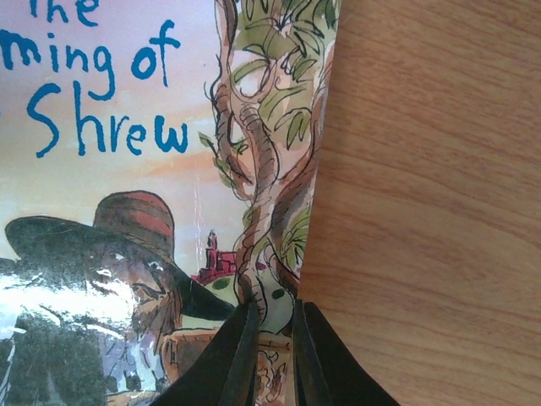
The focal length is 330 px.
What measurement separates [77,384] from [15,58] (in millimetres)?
89

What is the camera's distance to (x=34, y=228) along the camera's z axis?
0.088 m

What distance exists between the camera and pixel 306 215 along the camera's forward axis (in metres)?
0.090

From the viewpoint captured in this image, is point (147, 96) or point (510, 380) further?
point (510, 380)

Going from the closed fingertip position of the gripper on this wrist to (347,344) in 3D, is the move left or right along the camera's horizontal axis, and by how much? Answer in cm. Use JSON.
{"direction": "right", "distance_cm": 2.3}

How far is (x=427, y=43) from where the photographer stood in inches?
3.74

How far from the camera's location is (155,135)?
8.6 centimetres

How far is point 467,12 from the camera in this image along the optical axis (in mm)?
94

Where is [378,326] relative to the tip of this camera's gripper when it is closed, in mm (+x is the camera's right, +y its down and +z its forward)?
(33, 5, 8)

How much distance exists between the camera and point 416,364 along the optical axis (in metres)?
0.105

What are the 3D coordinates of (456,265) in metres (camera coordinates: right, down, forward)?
(0.058, 0.019, 0.102)

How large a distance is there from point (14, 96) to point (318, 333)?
9.5 centimetres

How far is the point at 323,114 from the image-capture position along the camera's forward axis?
0.282 feet

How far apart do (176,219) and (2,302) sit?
5.3cm

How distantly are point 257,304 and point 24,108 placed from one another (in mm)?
80

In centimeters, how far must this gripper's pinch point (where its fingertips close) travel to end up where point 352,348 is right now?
2.9

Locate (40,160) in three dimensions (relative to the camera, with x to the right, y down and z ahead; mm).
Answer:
(-60, -11, 86)

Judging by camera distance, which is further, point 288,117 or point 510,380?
point 510,380

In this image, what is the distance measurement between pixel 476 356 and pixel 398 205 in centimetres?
5.6

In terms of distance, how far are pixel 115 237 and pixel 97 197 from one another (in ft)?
0.038

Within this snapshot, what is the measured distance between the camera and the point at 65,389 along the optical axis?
0.307 ft

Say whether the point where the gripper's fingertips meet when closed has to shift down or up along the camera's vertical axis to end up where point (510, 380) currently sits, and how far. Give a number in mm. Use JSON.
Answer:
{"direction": "down", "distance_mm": 24}

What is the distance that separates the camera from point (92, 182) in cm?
8.7

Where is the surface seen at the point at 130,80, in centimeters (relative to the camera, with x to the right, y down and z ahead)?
(-3.6, -3.1, 8.3)
